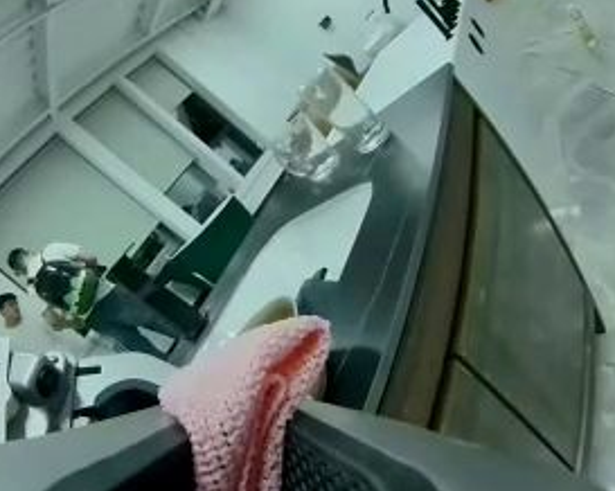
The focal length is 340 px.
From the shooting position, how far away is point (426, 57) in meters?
1.295

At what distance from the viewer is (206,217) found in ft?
13.374

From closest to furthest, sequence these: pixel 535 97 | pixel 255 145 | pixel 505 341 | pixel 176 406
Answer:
pixel 176 406
pixel 505 341
pixel 535 97
pixel 255 145

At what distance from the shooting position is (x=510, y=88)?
1358 mm

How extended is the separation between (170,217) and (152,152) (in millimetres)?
868

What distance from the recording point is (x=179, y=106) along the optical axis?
13.088 ft

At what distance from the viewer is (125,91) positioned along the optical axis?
3.559 metres

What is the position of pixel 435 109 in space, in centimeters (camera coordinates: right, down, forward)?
(16.6, -16.9, 40.8)

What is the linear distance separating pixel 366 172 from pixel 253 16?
5334 mm

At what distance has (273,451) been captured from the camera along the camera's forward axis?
0.081 metres

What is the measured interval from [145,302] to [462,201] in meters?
0.482

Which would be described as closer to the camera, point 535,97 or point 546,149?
point 546,149

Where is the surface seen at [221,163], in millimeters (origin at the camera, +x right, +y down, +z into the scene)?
(-1075, -1052, 4146)

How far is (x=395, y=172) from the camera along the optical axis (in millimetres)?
391

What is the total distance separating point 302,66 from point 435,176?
17.651 ft

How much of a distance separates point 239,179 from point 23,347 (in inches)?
123.67

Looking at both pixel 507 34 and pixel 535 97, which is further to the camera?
pixel 507 34

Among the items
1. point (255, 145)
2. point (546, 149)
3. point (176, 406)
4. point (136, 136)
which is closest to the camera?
point (176, 406)

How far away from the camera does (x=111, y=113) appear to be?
11.526 feet

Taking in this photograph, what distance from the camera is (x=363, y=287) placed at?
0.286m

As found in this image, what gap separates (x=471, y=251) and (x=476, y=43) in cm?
138.9

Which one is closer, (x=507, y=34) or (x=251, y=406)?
(x=251, y=406)

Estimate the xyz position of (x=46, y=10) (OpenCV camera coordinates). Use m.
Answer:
(-1.948, -1.833, 1.792)
